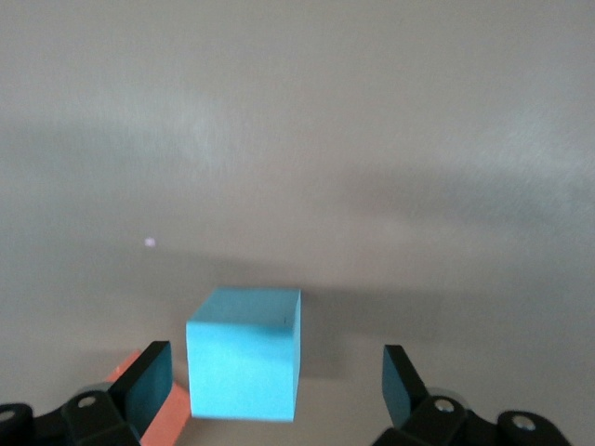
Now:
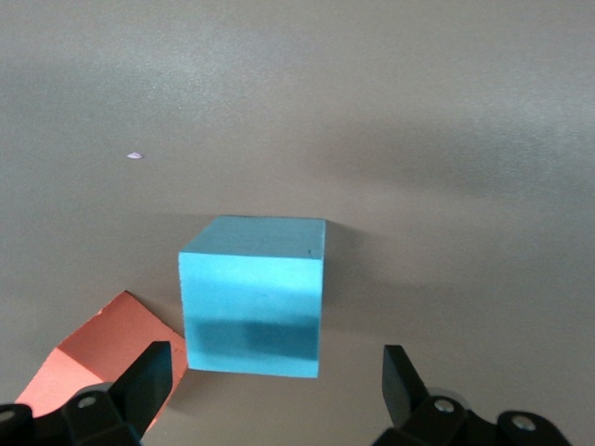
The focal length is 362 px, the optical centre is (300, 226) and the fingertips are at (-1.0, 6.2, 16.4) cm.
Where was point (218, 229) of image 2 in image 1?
[216, 301]
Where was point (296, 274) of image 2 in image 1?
[274, 338]
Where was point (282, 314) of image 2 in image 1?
[263, 371]
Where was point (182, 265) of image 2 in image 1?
[188, 332]
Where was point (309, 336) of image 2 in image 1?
[285, 389]
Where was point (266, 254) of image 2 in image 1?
[251, 322]
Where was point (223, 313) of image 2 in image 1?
[218, 371]
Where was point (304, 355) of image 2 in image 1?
[282, 404]
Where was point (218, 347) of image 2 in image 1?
[215, 399]
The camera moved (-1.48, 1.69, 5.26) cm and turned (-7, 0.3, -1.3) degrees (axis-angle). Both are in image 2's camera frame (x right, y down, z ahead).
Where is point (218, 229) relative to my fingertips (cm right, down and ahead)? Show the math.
Match in image 1: (216, 301)
Lens distortion: small
Corrected for the turn = (216, 301) rotated by (7, -0.3, 1.3) degrees = (214, 254)
Shift in y = 254 - 229 = 25 px
Pixels from centre = 254 - 226 = 28 px
Depth = (focal length × move down - pixels from centre × move ahead) / shift = (362 × 1.69 - 28 × 5.26) / 25 = (611.78 - 147.28) / 25 = 464.5 / 25 = 18.6 cm
Right of the camera = (x - centre x) × depth / focal length = (218 - 300) × 18.6 / 362 = -4.2 cm
Down from the camera = (y - centre y) × depth / focal length = (229 - 226) × 18.6 / 362 = 0.2 cm
Offset = (right, down, depth) - fingertips = (-4.2, 0.2, 18.6) - (-1.0, 6.2, 16.4) = (-3.2, -6.0, 2.2) cm
Between the fingers? no
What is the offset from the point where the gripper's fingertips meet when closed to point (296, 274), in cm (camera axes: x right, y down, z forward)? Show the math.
Match in image 1: (274, 338)
Lens distortion: small
Corrected for the turn = (274, 338) rotated by (7, -0.3, 1.3) degrees = (271, 291)
Shift in x = 271 - 296 = -25 px
Pixels from centre = 271 - 300 = -29 px
Depth = (focal length × move right - pixels from centre × move ahead) / shift = (362 × (-1.48) - (-29) × 5.26) / (-25) = (-535.76 - (-152.54)) / (-25) = -383.22 / (-25) = 15.3 cm
Right of the camera = (x - centre x) × depth / focal length = (296 - 300) × 15.3 / 362 = -0.2 cm
Down from the camera = (y - centre y) × depth / focal length = (274 - 226) × 15.3 / 362 = 2.0 cm
Offset = (right, down, depth) - fingertips = (-0.2, 2.0, 15.3) - (-1.0, 6.2, 16.4) = (0.8, -4.2, -1.1) cm
Between the fingers? no
